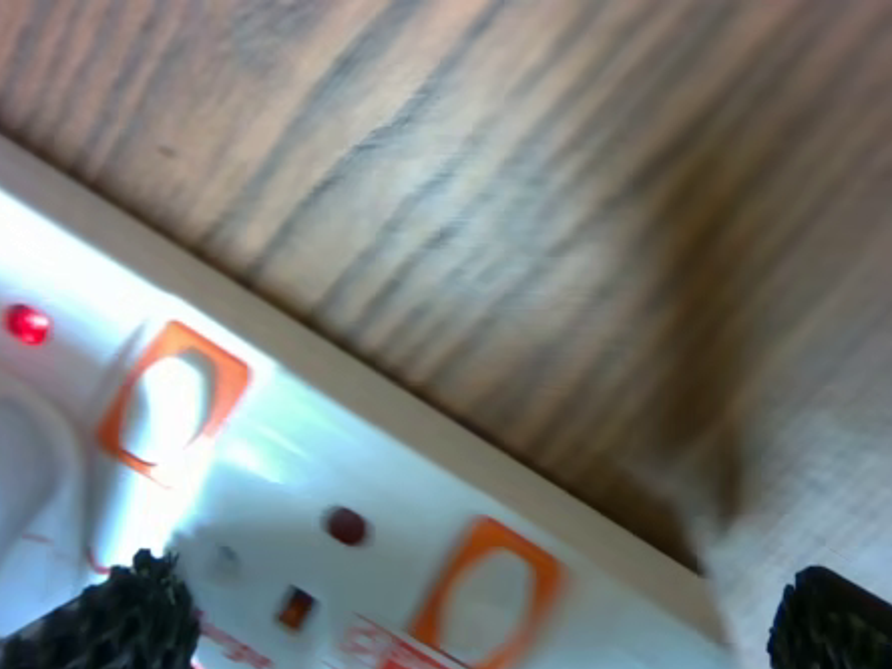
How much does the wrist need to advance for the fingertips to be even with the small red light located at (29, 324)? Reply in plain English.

The small red light located at (29, 324) lies ahead of the gripper tips, along the gripper axis, by 1.4 cm.

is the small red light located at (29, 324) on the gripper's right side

no

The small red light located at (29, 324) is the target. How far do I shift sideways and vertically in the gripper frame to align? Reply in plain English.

The sideways and vertical offset from the gripper's axis to the small red light located at (29, 324) is 6.7 cm to the left and 3.7 cm up.

